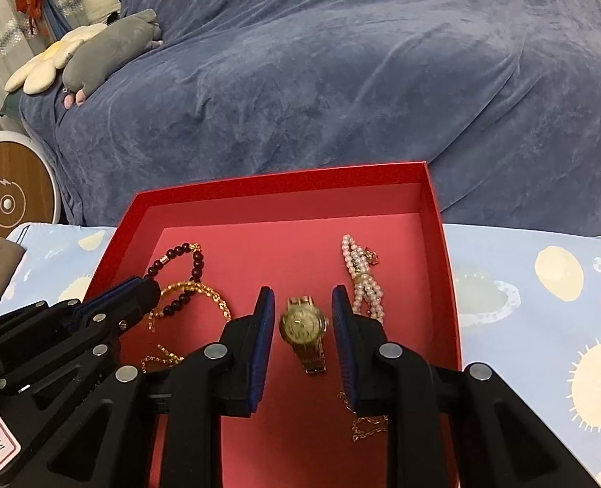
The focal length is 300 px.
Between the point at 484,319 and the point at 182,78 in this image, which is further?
the point at 182,78

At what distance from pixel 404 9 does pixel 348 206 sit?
635 millimetres

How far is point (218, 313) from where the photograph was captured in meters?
0.206

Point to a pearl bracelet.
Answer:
(362, 275)

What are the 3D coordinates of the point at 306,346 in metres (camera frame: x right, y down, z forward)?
(0.002, 0.045, 0.127)

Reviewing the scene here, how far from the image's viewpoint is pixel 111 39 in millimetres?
706

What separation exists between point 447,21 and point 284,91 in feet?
1.295

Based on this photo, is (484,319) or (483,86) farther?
(483,86)

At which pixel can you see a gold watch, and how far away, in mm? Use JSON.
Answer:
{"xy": [304, 324], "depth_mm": 121}

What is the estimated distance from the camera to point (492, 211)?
56.0 cm

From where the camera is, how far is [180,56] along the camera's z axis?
667 mm

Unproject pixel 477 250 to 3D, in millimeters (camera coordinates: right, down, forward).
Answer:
(127, 7, 188)

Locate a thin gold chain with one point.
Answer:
(359, 432)

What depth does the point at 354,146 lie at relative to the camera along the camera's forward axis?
57.3cm

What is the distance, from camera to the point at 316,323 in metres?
0.122

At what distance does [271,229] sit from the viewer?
0.783 feet

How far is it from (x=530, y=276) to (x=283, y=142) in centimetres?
55.1

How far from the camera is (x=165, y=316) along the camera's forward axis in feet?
0.701

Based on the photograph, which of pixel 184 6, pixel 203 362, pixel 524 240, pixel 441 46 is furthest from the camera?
pixel 184 6

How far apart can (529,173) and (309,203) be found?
0.559 meters
